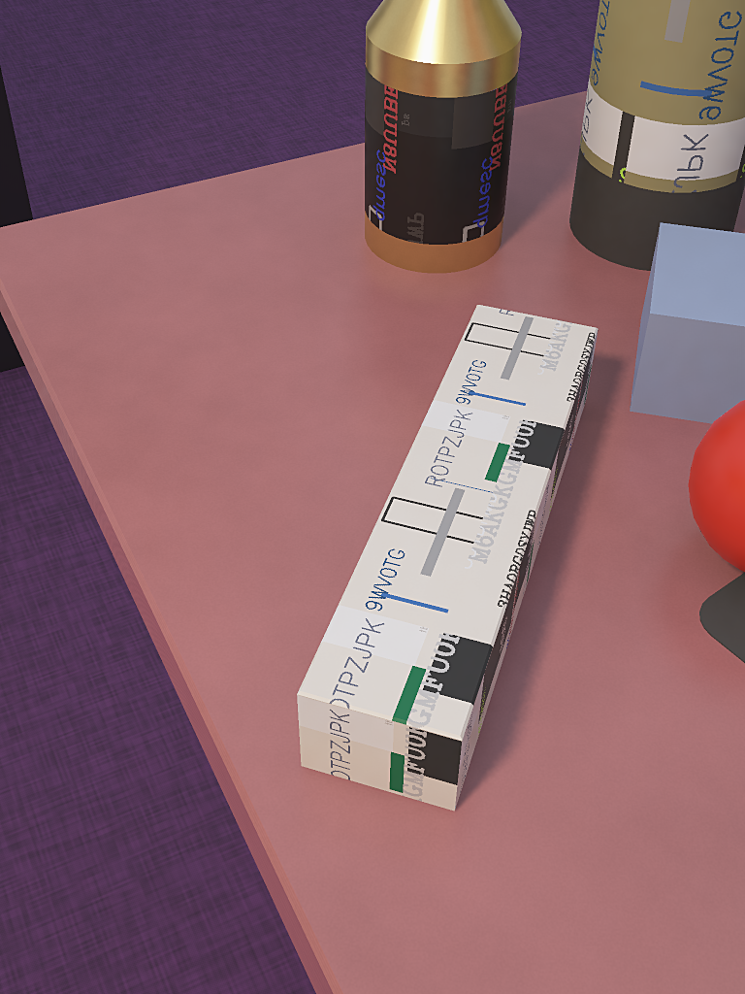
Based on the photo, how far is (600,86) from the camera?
0.508m

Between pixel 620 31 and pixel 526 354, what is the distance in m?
0.150

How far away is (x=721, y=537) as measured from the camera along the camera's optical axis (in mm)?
388

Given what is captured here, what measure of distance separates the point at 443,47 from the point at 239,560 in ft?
0.719

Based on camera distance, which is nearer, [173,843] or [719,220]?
[719,220]

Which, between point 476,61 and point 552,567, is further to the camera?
point 476,61

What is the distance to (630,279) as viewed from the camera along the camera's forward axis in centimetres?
53.8

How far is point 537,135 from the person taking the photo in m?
0.633

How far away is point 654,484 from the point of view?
0.443 metres

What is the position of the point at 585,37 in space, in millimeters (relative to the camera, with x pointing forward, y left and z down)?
(2581, -458, -987)

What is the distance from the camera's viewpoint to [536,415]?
16.28 inches

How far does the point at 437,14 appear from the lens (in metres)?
0.469

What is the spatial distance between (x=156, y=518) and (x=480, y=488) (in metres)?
0.119

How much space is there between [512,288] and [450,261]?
30mm

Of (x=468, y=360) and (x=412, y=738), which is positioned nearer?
(x=412, y=738)

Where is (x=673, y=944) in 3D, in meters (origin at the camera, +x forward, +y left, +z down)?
(0.317, -0.079, 0.118)

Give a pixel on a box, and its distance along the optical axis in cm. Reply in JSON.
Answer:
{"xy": [448, 563], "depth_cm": 36.4}

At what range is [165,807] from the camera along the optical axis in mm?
1235
